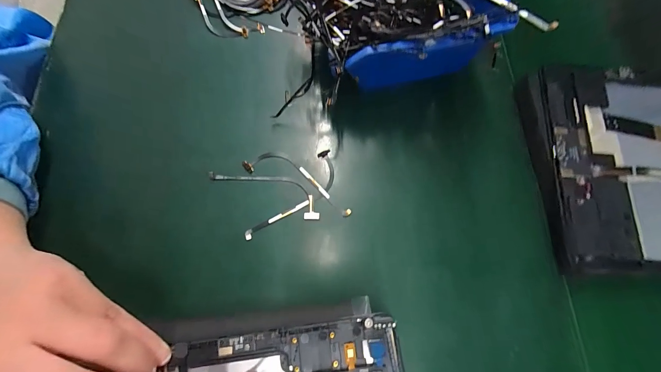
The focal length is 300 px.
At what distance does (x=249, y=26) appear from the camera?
0.27 m

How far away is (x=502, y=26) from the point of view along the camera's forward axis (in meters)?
0.19

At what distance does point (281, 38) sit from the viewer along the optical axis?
27.6cm

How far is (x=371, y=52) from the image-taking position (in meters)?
0.19

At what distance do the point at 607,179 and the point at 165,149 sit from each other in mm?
333

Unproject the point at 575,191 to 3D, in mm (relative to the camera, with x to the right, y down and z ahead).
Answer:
(162, 4, 202)

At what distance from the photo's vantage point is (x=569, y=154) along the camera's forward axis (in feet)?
0.68

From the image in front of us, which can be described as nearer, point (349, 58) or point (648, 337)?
point (349, 58)

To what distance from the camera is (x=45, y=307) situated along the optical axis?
0.455ft

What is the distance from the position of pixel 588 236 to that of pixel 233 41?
0.31 meters

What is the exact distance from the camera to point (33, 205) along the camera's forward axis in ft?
0.67

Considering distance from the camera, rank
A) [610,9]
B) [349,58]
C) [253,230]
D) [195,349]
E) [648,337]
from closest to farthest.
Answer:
[195,349] → [349,58] → [253,230] → [610,9] → [648,337]

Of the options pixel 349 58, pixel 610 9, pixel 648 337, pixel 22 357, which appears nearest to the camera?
pixel 22 357

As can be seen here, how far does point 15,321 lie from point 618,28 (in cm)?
75.2

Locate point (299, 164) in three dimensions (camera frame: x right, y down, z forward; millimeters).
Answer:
(-24, -16, 232)

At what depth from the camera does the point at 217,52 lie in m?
0.27

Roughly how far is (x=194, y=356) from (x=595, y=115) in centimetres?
30.8

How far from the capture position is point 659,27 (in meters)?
0.47

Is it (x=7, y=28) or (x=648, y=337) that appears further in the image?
(x=648, y=337)

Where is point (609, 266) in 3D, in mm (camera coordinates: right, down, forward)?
(175, 50, 191)

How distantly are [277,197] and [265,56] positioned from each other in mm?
139

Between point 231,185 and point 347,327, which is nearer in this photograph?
point 347,327

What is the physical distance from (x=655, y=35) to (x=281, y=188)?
2.142 feet
